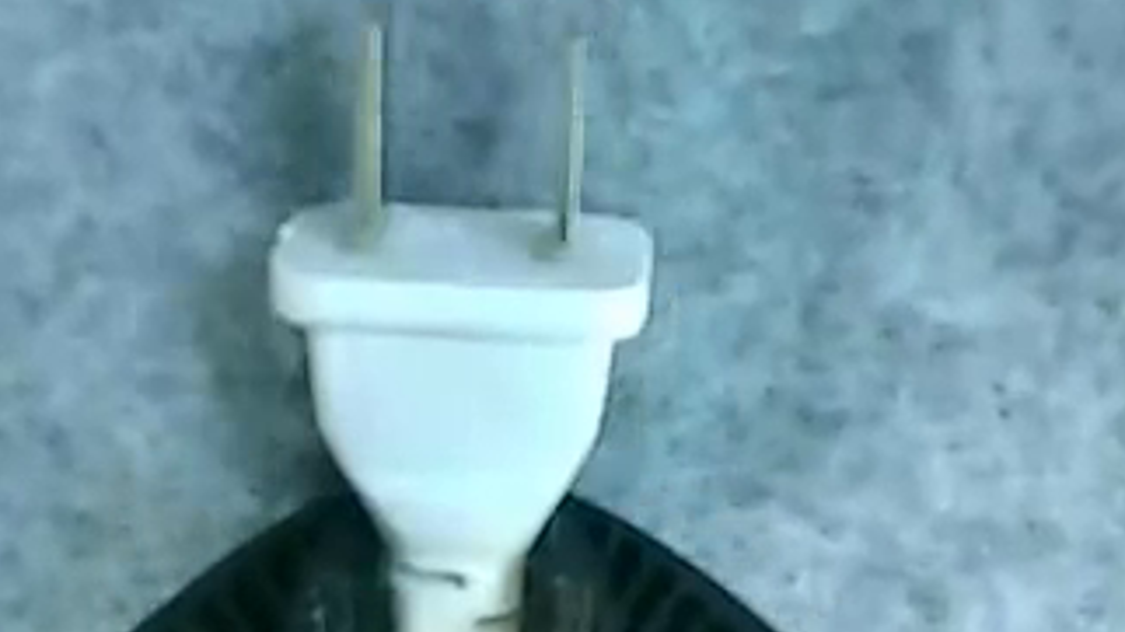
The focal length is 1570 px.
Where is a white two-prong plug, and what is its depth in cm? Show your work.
Location: (462, 329)
Edge pixels: (305, 330), (597, 425)
Size in the image = sqrt((597 - 305)^2 + (425 - 330)^2) = 307 px
Physical size ≈ 2.2 cm
Depth = focal length * physical size / size in the image = 1570 * 2.2 / 307 = 11.3 cm
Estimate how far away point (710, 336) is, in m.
0.127
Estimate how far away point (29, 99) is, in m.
0.119
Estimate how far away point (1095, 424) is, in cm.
13.0
